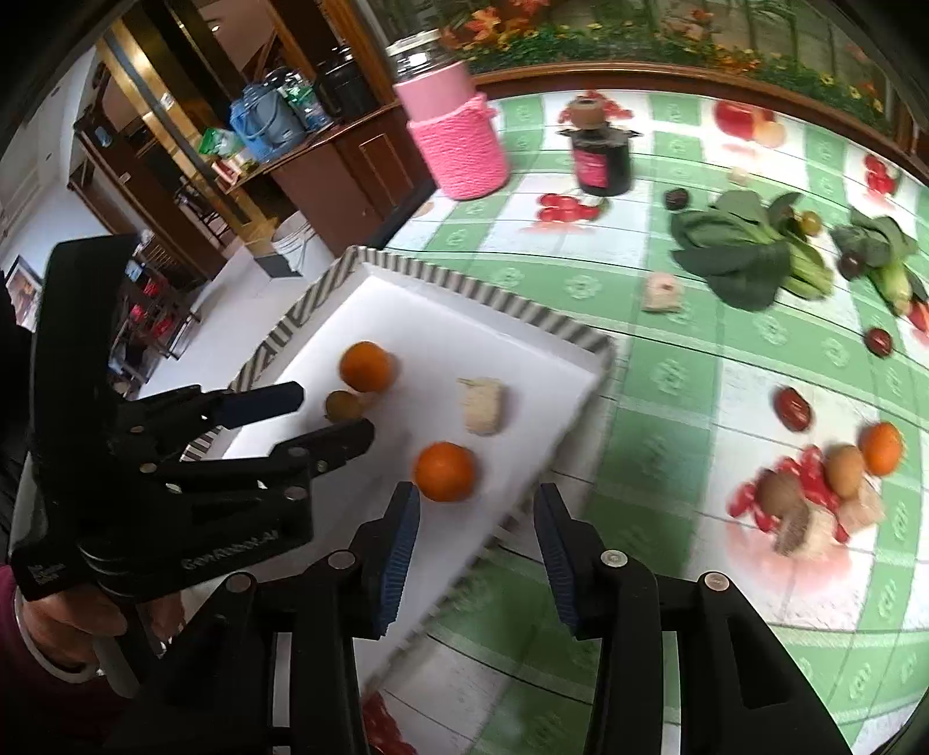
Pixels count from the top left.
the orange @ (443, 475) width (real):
1.2 in
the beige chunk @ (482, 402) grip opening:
0.8 in
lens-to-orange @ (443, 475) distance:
6.7 in
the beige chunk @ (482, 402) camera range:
7.1 in
